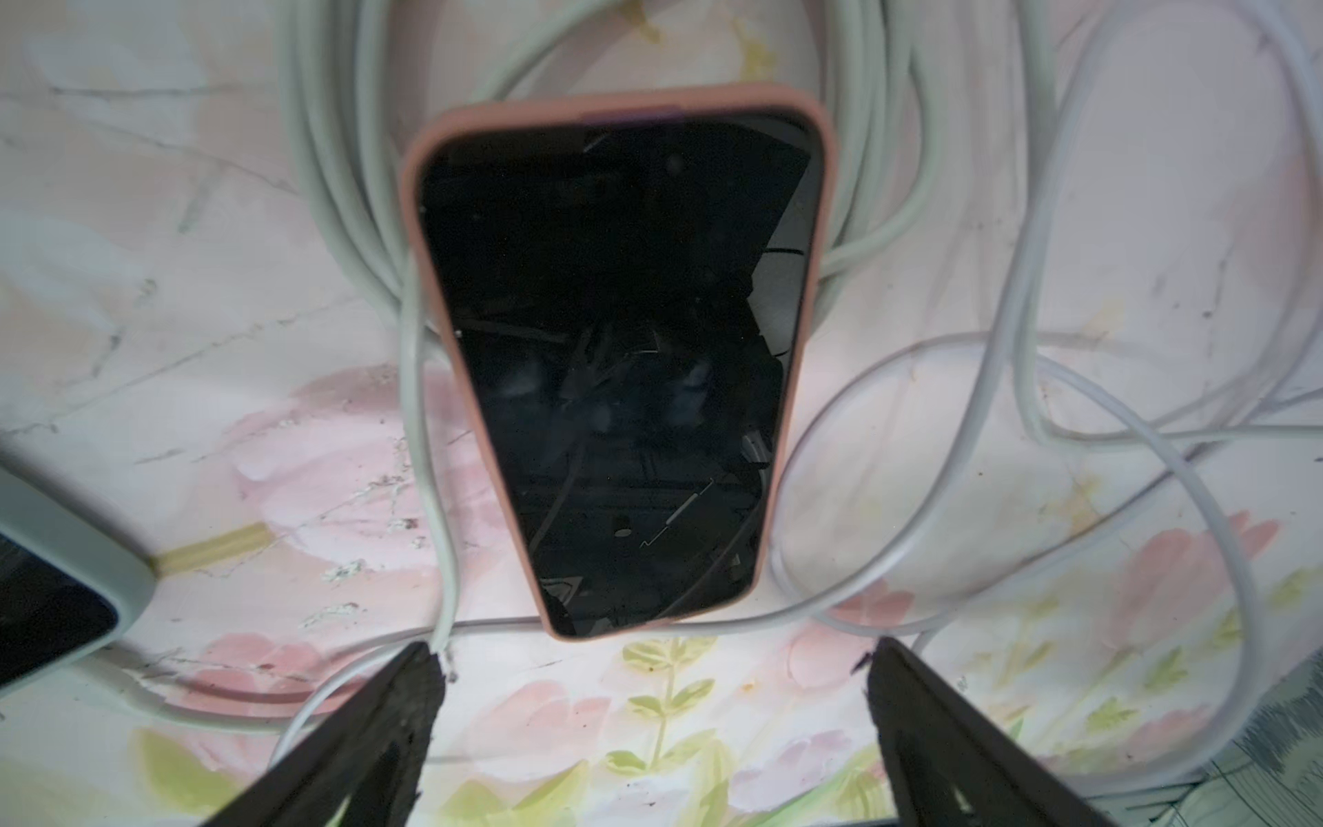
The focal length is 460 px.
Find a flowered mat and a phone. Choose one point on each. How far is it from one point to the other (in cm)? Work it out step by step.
Flowered mat: pixel (714, 715), depth: about 21.6 cm
Phone: pixel (615, 356), depth: about 9.5 cm
Difference in the image plane: about 15.0 cm
Depth difference = 21.6 - 9.5 = 12.1 cm
Straight-line distance = sqrt(difference in the image plane^2 + depth difference^2) = sqrt(15.0^2 + 12.1^2) = 19.3 cm
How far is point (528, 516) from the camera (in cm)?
11.8
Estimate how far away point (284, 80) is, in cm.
8.7
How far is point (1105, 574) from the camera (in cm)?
23.3
